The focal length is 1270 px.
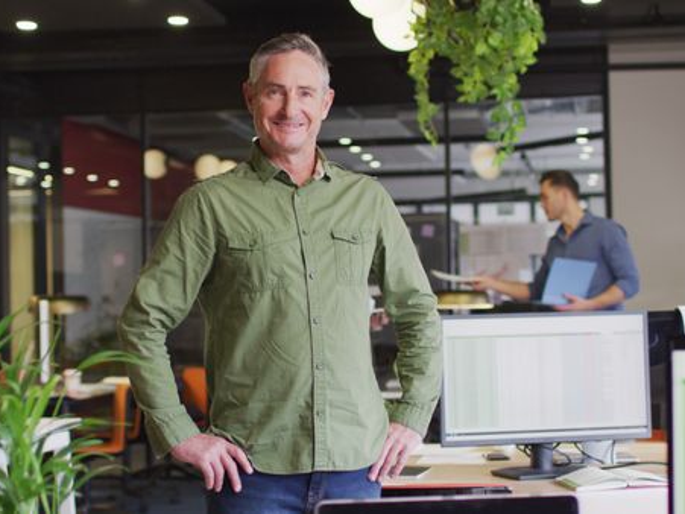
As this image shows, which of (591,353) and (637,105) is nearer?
(591,353)

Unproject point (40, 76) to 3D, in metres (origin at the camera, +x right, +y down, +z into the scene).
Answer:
(-2.65, -1.58, 11.12)

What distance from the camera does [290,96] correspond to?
2.53 meters

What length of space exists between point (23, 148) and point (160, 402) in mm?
9141

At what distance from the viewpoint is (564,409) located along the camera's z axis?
142 inches

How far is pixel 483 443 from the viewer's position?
360 cm

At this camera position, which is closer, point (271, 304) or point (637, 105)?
point (271, 304)

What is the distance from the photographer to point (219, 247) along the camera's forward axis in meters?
2.60

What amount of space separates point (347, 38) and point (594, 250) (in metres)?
3.86

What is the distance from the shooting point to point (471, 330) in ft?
11.8

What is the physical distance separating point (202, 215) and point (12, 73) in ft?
29.0

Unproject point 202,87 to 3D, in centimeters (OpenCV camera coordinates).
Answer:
(-119, -145, 1087)

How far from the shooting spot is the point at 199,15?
944 centimetres

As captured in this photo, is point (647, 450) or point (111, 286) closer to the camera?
point (647, 450)

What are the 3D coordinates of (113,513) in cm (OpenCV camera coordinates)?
(-151, 169, 839)

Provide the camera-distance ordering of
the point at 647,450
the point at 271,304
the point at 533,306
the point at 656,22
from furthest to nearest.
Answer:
1. the point at 656,22
2. the point at 533,306
3. the point at 647,450
4. the point at 271,304

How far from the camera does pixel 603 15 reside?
981 cm

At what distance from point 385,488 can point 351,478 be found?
1.00 metres

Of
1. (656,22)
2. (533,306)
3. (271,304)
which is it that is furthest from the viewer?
(656,22)

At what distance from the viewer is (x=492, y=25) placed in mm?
4895

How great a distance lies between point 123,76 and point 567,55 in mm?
3779

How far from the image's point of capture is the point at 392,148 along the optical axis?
34.9 feet

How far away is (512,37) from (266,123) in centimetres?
250
